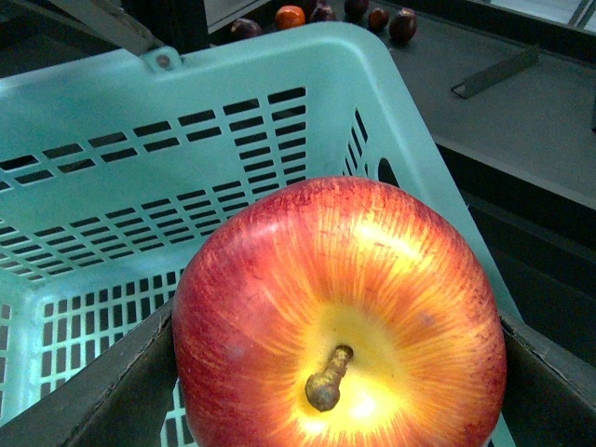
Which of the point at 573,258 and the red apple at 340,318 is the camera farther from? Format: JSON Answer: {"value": "point at 573,258"}
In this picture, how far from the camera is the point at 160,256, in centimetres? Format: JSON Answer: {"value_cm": 34.5}
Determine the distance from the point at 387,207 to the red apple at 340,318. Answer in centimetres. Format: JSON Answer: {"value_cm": 2.3}
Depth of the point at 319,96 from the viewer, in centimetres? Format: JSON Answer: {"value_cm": 24.7}
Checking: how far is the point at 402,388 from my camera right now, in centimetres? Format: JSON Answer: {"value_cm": 7.1}
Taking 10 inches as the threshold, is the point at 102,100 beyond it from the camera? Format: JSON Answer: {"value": false}
